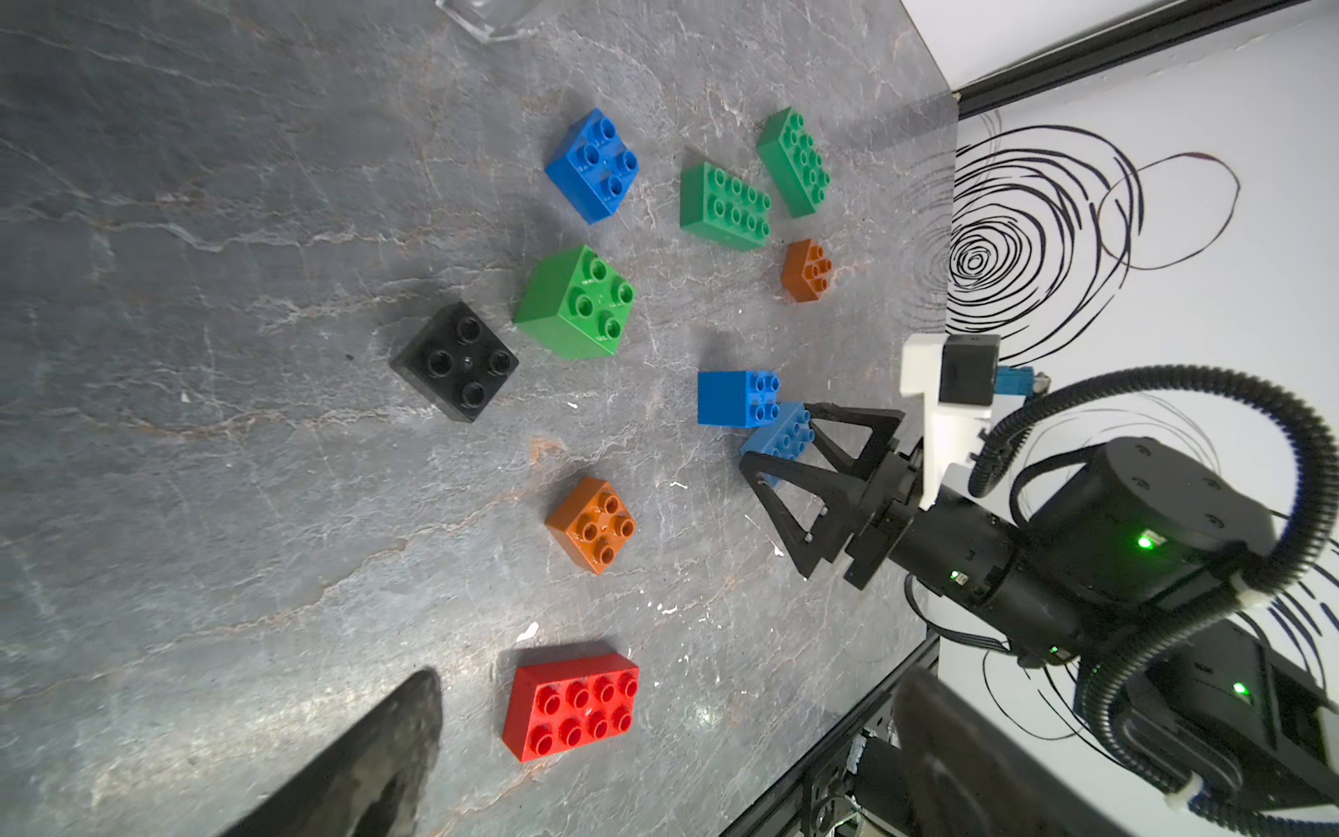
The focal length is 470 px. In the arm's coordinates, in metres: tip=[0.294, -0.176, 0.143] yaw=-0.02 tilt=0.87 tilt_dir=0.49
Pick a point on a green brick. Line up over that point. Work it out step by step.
Green brick: pixel (574, 309)
Spot straight below the gripper: (423, 537)
Offset right in the picture ≈ 0.045 m
Offset up in the picture ≈ 0.085 m
Picture right, in the arm's axes = (cos(yaw), sin(yaw)) = (cos(-0.02), sin(-0.02)) = (1.000, -0.020)
Picture up, in the arm's axes = (-sin(yaw), cos(yaw)) = (0.020, 1.000)
Move = offset right * picture right + offset up * picture up = 0.045 * (1.000, -0.020) + 0.085 * (0.020, 1.000) = (0.047, 0.084) m
New position = tip + move = (0.294, -0.176) + (0.047, 0.084) = (0.341, -0.092) m
Distance to move = sqrt(0.047^2 + 0.084^2) = 0.096 m
Lined up to begin with (within 0.02 m)? 0.096 >= 0.02, so no
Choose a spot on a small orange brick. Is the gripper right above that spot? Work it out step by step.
Small orange brick: pixel (593, 524)
Spot straight below the gripper: (423, 537)
Offset right in the picture ≈ 0.066 m
Offset up in the picture ≈ -0.005 m (as if seen from straight overhead; perspective puts the point's pixel above the landing spot)
Picture right, in the arm's axes = (cos(yaw), sin(yaw)) = (cos(-0.02), sin(-0.02)) = (1.000, -0.020)
Picture up, in the arm's axes = (-sin(yaw), cos(yaw)) = (0.020, 1.000)
Move = offset right * picture right + offset up * picture up = 0.066 * (1.000, -0.020) + (-0.005) * (0.020, 1.000) = (0.066, -0.006) m
New position = tip + move = (0.294, -0.176) + (0.066, -0.006) = (0.360, -0.182) m
Distance to move = sqrt(0.066^2 + (-0.006)^2) = 0.066 m
Lined up (within 0.02 m)? 0.066 >= 0.02, so no
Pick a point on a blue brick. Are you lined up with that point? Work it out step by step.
Blue brick: pixel (593, 169)
Spot straight below the gripper: (423, 537)
Offset right in the picture ≈ 0.072 m
Offset up in the picture ≈ 0.148 m
Picture right, in the arm's axes = (cos(yaw), sin(yaw)) = (cos(-0.02), sin(-0.02)) = (1.000, -0.020)
Picture up, in the arm's axes = (-sin(yaw), cos(yaw)) = (0.020, 1.000)
Move = offset right * picture right + offset up * picture up = 0.072 * (1.000, -0.020) + 0.148 * (0.020, 1.000) = (0.075, 0.147) m
New position = tip + move = (0.294, -0.176) + (0.075, 0.147) = (0.369, -0.029) m
Distance to move = sqrt(0.075^2 + 0.147^2) = 0.165 m
Lined up (within 0.02 m)? 0.165 >= 0.02, so no
